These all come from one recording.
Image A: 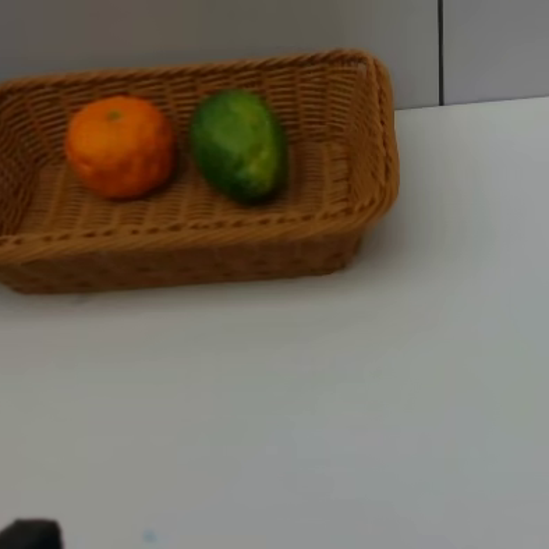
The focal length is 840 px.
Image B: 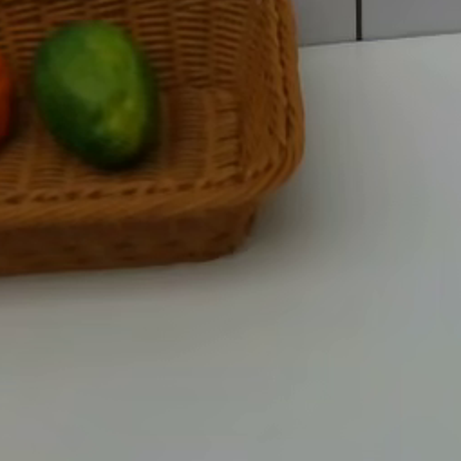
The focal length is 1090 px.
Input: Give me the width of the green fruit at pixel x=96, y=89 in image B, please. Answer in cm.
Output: 6.3 centimeters
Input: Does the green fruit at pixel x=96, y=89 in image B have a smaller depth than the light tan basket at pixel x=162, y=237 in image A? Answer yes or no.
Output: No
